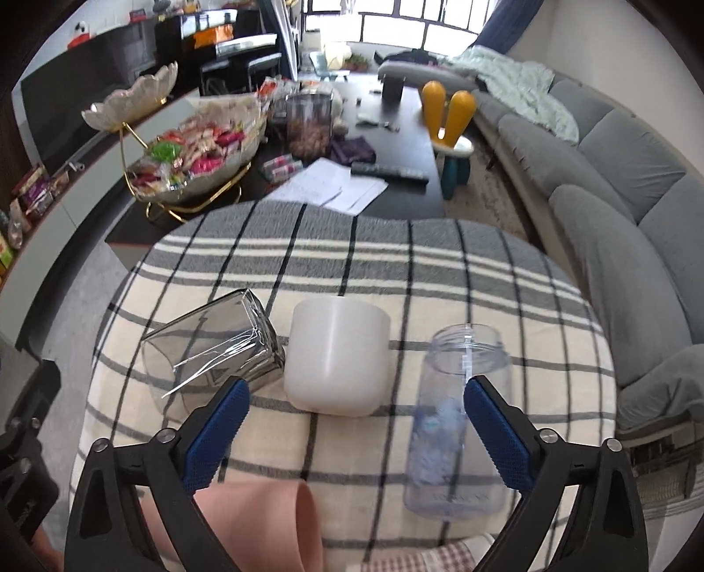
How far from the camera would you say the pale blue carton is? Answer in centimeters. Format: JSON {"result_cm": null}
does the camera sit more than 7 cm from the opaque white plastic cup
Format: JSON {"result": true}
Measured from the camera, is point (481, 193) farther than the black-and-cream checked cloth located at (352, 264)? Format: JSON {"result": true}
